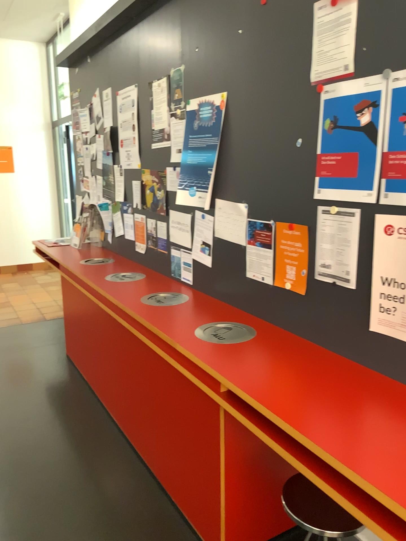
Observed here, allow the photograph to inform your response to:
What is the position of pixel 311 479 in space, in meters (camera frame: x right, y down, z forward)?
(0.30, 0.58, 1.25)

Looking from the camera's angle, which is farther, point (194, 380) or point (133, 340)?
point (133, 340)

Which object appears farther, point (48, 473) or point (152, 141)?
point (152, 141)

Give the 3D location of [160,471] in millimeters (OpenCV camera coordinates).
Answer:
(-210, 1005, 2275)

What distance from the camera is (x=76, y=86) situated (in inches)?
171

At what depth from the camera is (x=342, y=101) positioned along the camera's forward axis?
1.61m

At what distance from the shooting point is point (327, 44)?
1.65 m

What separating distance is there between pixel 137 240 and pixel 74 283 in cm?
56

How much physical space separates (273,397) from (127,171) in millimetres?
2499

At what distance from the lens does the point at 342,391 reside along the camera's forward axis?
4.90 feet

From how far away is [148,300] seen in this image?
8.30 feet

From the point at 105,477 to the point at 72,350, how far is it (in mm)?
1471

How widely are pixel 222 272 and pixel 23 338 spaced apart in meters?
2.77

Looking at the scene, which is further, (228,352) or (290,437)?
(228,352)

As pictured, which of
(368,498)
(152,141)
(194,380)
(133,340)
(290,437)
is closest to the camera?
(368,498)

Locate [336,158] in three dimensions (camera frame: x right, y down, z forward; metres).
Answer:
(0.49, -0.41, 1.67)

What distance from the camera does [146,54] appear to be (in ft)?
9.80

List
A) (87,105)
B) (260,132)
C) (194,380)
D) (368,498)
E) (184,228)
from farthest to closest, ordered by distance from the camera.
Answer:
(87,105), (184,228), (260,132), (194,380), (368,498)

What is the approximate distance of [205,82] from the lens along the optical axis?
2399 millimetres

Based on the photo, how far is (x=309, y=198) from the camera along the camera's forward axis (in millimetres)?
1825

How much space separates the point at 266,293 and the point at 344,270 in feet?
1.67

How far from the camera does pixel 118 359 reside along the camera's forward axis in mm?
2656

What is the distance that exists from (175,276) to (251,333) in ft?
3.36
